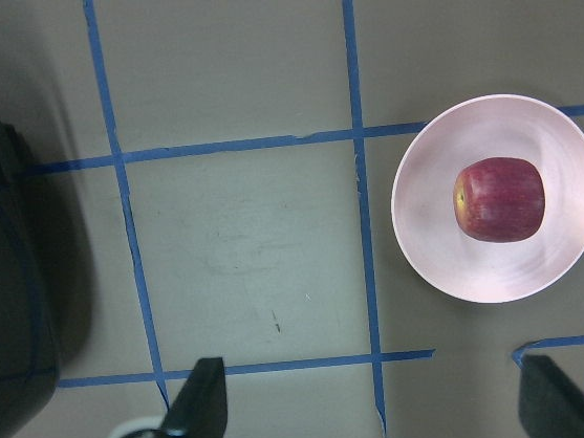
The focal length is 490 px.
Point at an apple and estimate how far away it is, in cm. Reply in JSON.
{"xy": [500, 199], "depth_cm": 40.7}
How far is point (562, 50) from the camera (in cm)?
45.2
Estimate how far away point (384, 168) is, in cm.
47.9
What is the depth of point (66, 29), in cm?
45.3
